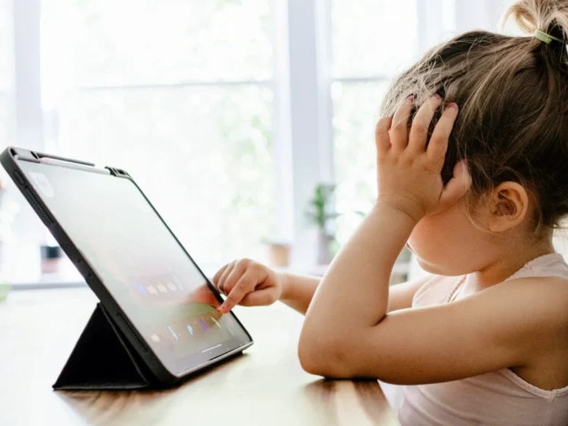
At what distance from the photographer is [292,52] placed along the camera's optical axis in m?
2.44

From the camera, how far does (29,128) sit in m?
2.52

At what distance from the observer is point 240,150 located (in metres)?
2.54

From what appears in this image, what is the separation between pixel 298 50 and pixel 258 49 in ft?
0.59

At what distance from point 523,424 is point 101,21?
2.24 metres

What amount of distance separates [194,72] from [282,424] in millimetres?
2187

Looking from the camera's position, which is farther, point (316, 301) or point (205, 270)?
point (205, 270)

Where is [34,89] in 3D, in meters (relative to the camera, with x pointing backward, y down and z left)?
(-2.52, -0.46, 0.92)

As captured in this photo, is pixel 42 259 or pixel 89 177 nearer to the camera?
pixel 89 177

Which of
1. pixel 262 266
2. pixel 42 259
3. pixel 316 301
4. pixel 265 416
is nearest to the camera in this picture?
pixel 265 416

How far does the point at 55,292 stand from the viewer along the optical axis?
203 centimetres

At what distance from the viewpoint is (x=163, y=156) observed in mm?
2555

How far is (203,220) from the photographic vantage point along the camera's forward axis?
2555 mm

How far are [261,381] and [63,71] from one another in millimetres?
2184

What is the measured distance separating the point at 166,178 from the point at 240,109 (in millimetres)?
385

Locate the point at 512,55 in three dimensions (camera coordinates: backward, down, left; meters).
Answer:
(-0.78, -0.19, -0.27)

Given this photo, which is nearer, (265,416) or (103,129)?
(265,416)

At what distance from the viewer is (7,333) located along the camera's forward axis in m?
1.08

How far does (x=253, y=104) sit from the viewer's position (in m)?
2.55

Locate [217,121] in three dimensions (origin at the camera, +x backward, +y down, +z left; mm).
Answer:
(-2553, -347, 253)

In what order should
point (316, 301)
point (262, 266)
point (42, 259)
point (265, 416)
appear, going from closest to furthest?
1. point (265, 416)
2. point (316, 301)
3. point (262, 266)
4. point (42, 259)

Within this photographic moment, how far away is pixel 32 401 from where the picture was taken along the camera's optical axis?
1.91 feet

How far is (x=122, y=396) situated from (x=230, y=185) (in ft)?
6.48
